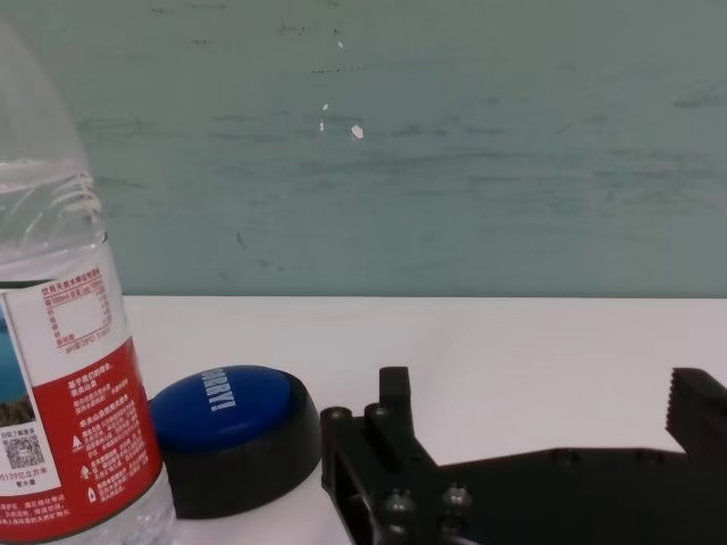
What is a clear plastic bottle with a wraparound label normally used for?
It is normally used for holding water or another drink.
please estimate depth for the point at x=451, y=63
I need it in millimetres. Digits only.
450
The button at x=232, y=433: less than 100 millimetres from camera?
No.
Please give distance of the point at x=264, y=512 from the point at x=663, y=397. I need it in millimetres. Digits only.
204
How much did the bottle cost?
The photo can't tell me that.
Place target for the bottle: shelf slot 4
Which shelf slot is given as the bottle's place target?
Shelf slot 4
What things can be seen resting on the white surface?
A plastic bottle and a blue-topped button
